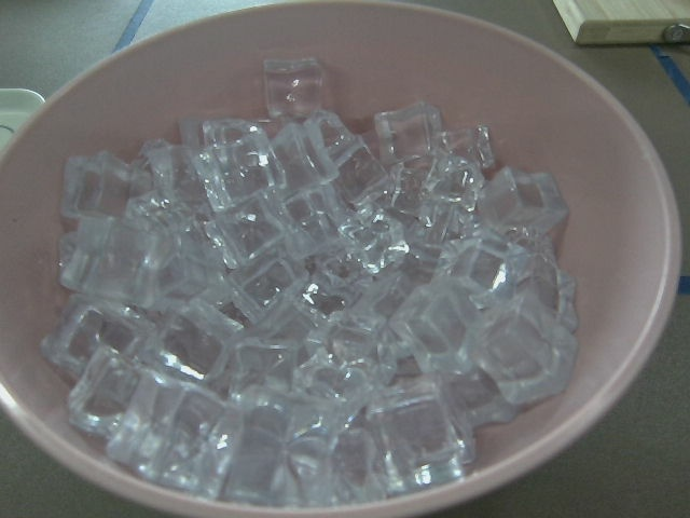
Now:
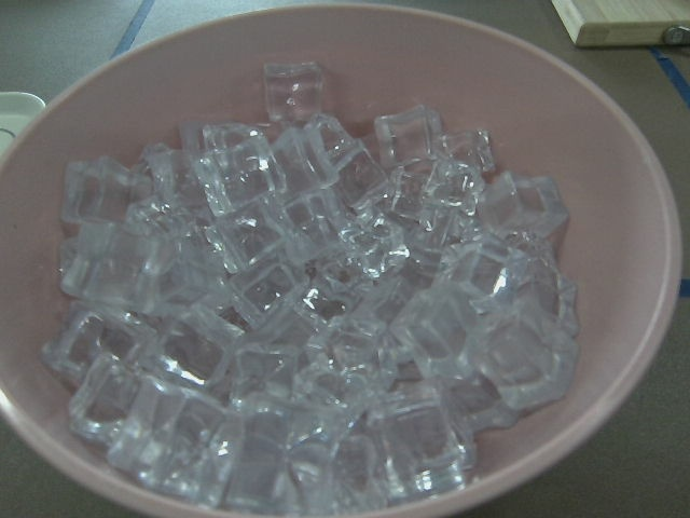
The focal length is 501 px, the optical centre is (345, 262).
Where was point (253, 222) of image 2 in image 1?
[253, 218]
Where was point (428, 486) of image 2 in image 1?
[427, 480]
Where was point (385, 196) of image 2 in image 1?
[385, 192]
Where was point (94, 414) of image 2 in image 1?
[93, 408]
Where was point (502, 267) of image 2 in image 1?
[502, 262]
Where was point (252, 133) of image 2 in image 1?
[252, 128]
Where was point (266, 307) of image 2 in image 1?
[266, 302]
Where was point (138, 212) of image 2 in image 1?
[137, 206]
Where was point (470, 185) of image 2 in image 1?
[470, 181]
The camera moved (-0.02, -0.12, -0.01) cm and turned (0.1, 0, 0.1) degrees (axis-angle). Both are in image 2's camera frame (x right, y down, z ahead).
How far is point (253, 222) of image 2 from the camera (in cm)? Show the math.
Match in image 1: (253, 218)
Lens distortion: small
Without the rotation = (253, 218) rotated by (-0.1, 0, -0.1) degrees = (253, 219)
Shift in y = 219 - 222 = -3 px, too small to triangulate
Depth by eye ~ 18.6 cm
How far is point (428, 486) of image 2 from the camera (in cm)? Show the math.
Match in image 1: (427, 480)
Lens distortion: small
Without the rotation = (427, 480) rotated by (-0.1, 0, -0.1) degrees = (427, 481)
Shift in y = 481 - 486 = -5 px, too small to triangulate
Depth by eye ~ 12.3 cm
